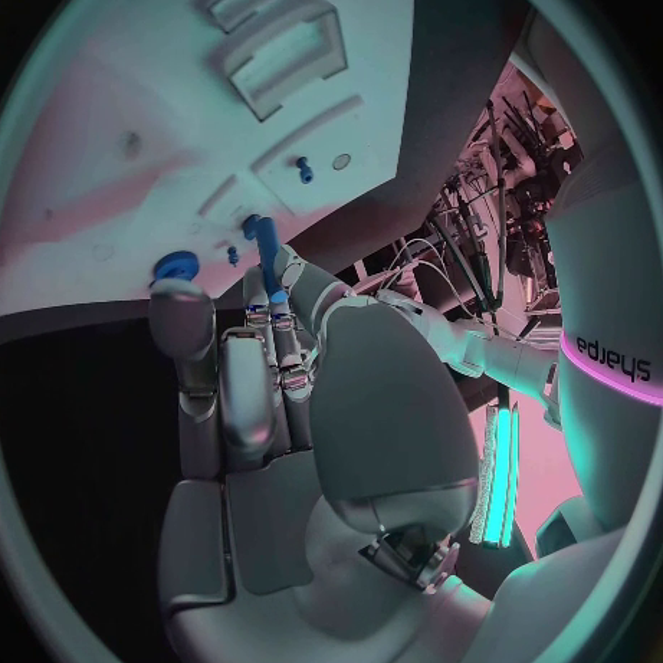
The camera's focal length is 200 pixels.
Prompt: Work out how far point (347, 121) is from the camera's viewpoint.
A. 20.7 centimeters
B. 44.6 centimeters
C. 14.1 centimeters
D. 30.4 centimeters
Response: C.

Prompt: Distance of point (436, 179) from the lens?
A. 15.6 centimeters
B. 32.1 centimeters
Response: B.

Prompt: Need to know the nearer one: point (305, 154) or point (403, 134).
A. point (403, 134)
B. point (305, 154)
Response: B.

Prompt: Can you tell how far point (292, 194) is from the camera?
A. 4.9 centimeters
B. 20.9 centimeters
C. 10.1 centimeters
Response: B.

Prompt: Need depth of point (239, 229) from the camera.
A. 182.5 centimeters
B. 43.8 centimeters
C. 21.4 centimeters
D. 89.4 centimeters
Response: C.

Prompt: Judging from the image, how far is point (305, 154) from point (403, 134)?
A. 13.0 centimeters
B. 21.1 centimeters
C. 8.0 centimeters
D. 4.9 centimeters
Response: A.

